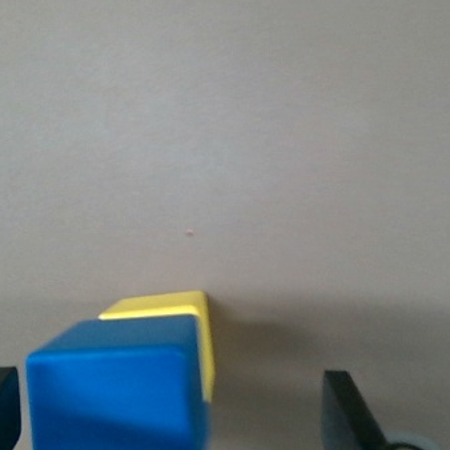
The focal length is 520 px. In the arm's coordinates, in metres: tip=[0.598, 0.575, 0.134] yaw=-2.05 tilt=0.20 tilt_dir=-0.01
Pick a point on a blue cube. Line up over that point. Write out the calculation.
Blue cube: pixel (117, 429)
Spot straight below the gripper: (177, 383)
Offset right in the picture ≈ -0.016 m
Offset up in the picture ≈ -0.010 m
Picture right, in the arm's axes = (cos(yaw), sin(yaw)) = (cos(-2.05), sin(-2.05)) = (-0.461, -0.887)
Picture up, in the arm's axes = (-sin(yaw), cos(yaw)) = (0.887, -0.461)
Move = offset right * picture right + offset up * picture up = -0.016 * (-0.461, -0.887) + (-0.010) * (0.887, -0.461) = (-0.001, 0.019) m
New position = tip + move = (0.598, 0.575) + (-0.001, 0.019) = (0.597, 0.594) m
Distance to move = sqrt((-0.001)^2 + 0.019^2) = 0.019 m
Lined up before moving (within 0.02 m)? 0.019 < 0.02, so yes
